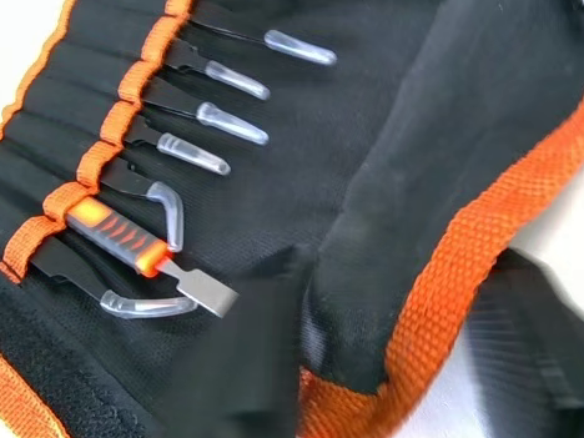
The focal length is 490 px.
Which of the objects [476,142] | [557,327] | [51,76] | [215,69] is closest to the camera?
[557,327]

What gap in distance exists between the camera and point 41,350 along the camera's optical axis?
4.53 inches

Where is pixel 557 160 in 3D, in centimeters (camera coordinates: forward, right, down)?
(8.4, 4.8, -1.1)

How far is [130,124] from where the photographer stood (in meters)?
0.143

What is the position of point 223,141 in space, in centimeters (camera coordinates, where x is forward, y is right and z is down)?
(12.6, -1.7, -2.0)

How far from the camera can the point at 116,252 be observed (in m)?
0.119

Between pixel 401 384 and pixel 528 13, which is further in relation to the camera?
pixel 528 13

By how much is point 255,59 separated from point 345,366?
86 millimetres

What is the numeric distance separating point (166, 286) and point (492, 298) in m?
0.073

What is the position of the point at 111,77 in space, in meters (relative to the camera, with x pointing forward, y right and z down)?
(0.154, -0.055, -0.043)

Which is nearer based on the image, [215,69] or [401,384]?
[401,384]

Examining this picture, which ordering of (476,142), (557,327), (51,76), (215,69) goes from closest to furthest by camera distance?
(557,327)
(476,142)
(215,69)
(51,76)

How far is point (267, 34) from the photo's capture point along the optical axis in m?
0.135

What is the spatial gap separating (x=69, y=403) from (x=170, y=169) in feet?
0.191

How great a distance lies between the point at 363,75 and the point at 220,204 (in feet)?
0.154

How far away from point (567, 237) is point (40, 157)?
144 mm

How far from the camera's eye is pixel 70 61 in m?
0.169

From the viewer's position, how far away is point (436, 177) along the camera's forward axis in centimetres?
9.6

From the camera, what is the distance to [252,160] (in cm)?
12.1

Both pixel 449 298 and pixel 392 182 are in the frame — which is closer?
pixel 449 298

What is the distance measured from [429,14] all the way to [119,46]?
0.098 m

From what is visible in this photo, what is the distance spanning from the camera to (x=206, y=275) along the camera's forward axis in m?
0.113

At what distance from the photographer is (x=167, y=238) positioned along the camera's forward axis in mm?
120
